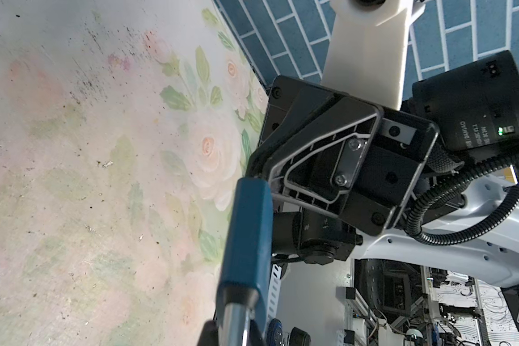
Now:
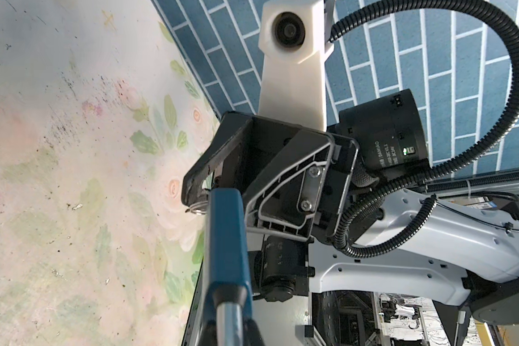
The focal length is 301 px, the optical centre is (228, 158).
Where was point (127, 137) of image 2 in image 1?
[157, 92]
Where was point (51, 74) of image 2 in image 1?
[74, 26]
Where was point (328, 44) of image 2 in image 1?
moved
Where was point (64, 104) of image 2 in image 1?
[89, 58]
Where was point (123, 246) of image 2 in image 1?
[156, 203]
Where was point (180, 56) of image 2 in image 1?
[212, 4]
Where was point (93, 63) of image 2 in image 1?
[118, 13]
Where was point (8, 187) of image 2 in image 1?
[37, 143]
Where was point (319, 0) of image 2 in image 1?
moved
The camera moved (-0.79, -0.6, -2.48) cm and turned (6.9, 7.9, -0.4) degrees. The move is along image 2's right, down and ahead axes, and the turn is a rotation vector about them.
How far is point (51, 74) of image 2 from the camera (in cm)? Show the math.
Match in image 1: (74, 26)
Lens distortion: small, but non-square pixels can throw off triangulation
Estimated depth ≈ 29.5 cm
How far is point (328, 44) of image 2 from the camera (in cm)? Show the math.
Match in image 1: it moved, so can't triangulate
Estimated depth ≈ 18.4 cm
